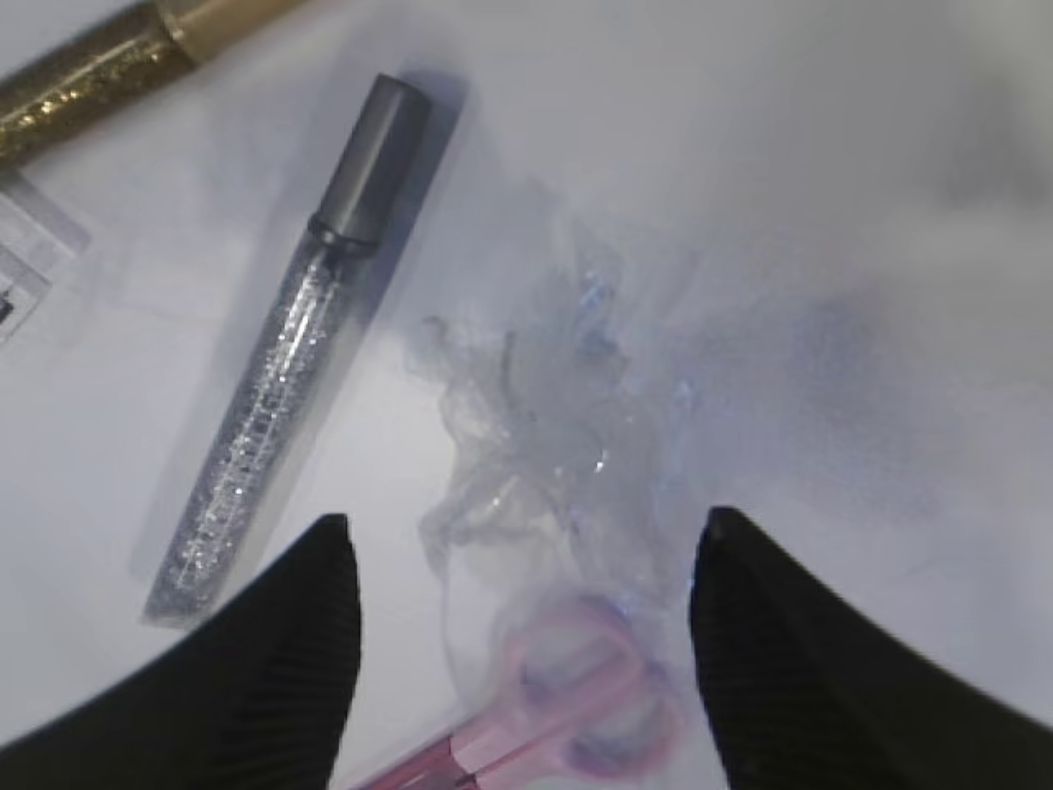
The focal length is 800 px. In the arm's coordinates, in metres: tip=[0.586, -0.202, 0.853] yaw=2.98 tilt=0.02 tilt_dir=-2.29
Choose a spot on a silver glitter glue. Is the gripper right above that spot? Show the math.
Silver glitter glue: at (288, 369)
Going straight down, the gripper lands at: (514, 372)
Error right in the image ≈ -0.046 m
Error up in the image ≈ 0.006 m
Image right, in the arm's axes = (cos(yaw), sin(yaw)) = (cos(2.98), sin(2.98)) = (-0.987, 0.161)
Image up, in the arm's axes = (-sin(yaw), cos(yaw)) = (-0.161, -0.987)
Move = error right · image right + error up · image up = -0.046 · (-0.987, 0.161) + 0.006 · (-0.161, -0.987) = (0.044, -0.013) m
New position = tip + move = (0.586, -0.202) + (0.044, -0.013) = (0.630, -0.215) m
Length of the move = √(0.044² + (-0.013)²) = 0.046 m
Lined up (within 0.02 m)? 0.046 ≥ 0.02, so no
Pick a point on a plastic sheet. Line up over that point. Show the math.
Plastic sheet: at (552, 427)
Going straight down, the gripper lands at: (514, 372)
Error right in the image ≈ 0.008 m
Error up in the image ≈ -0.013 m
Image right, in the arm's axes = (cos(yaw), sin(yaw)) = (cos(2.98), sin(2.98)) = (-0.987, 0.161)
Image up, in the arm's axes = (-sin(yaw), cos(yaw)) = (-0.161, -0.987)
Move = error right · image right + error up · image up = 0.008 · (-0.987, 0.161) + (-0.013) · (-0.161, -0.987) = (-0.006, 0.014) m
New position = tip + move = (0.586, -0.202) + (-0.006, 0.014) = (0.580, -0.188) m
Length of the move = √((-0.006)² + 0.014²) = 0.015 m
Lined up already (within 0.02 m)? 0.015 < 0.02, so yes
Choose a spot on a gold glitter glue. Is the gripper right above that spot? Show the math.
Gold glitter glue: at (115, 58)
Going straight down, the gripper lands at: (514, 372)
Error right in the image ≈ -0.071 m
Error up in the image ≈ 0.063 m
Image right, in the arm's axes = (cos(yaw), sin(yaw)) = (cos(2.98), sin(2.98)) = (-0.987, 0.161)
Image up, in the arm's axes = (-sin(yaw), cos(yaw)) = (-0.161, -0.987)
Move = error right · image right + error up · image up = -0.071 · (-0.987, 0.161) + 0.063 · (-0.161, -0.987) = (0.060, -0.074) m
New position = tip + move = (0.586, -0.202) + (0.060, -0.074) = (0.646, -0.276) m
Length of the move = √(0.060² + (-0.074)²) = 0.095 m
Lined up (within 0.02 m)? 0.095 ≥ 0.02, so no
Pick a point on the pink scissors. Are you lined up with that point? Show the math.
Pink scissors: at (575, 716)
Going straight down, the gripper lands at: (514, 372)
Error right in the image ≈ 0.015 m
Error up in the image ≈ -0.087 m
Image right, in the arm's axes = (cos(yaw), sin(yaw)) = (cos(2.98), sin(2.98)) = (-0.987, 0.161)
Image up, in the arm's axes = (-sin(yaw), cos(yaw)) = (-0.161, -0.987)
Move = error right · image right + error up · image up = 0.015 · (-0.987, 0.161) + (-0.087) · (-0.161, -0.987) = (-0.001, 0.088) m
New position = tip + move = (0.586, -0.202) + (-0.001, 0.088) = (0.585, -0.114) m
Length of the move = √((-0.001)² + 0.088²) = 0.088 m
Lined up (within 0.02 m)? 0.088 ≥ 0.02, so no
